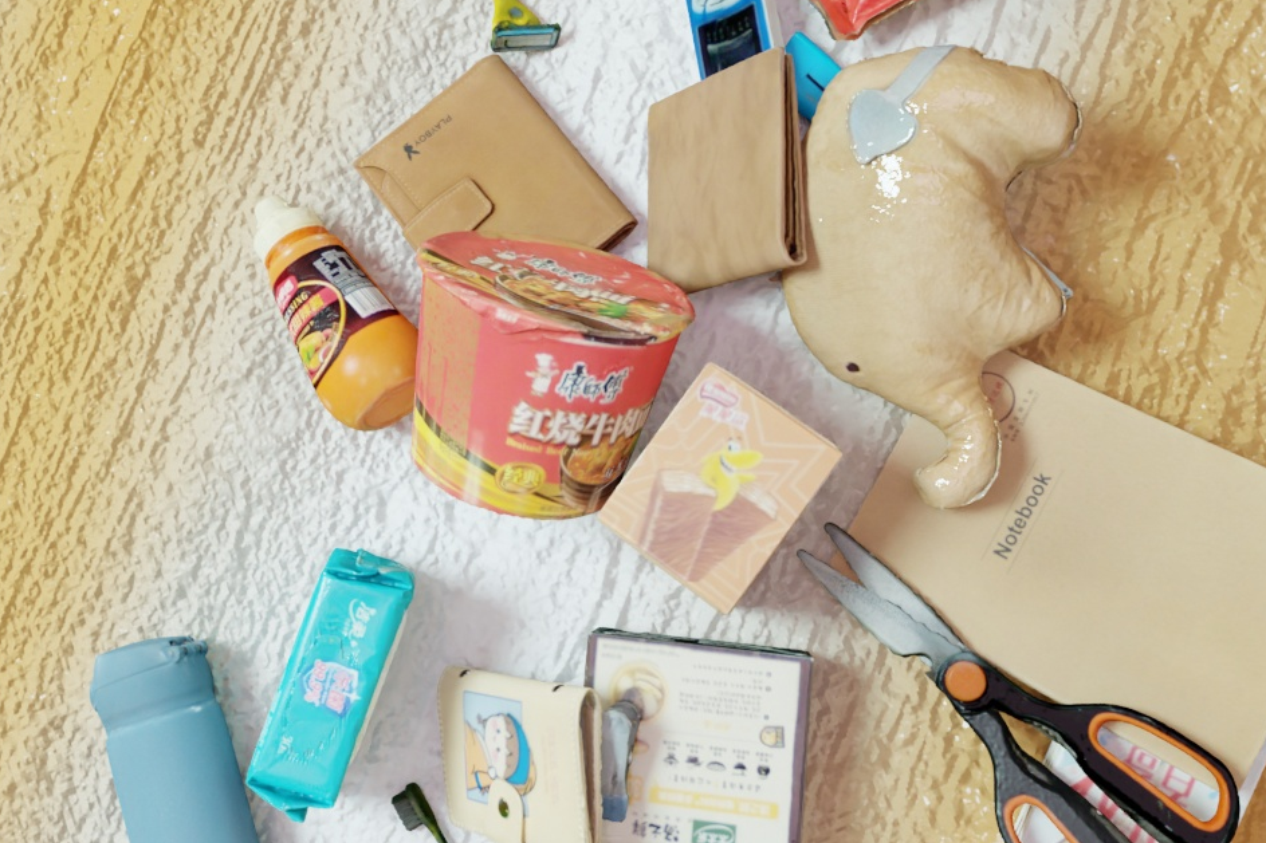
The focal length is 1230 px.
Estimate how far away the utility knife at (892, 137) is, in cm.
65.9
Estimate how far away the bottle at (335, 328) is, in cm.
68.2
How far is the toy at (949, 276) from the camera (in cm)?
61.9
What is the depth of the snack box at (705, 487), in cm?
61.4
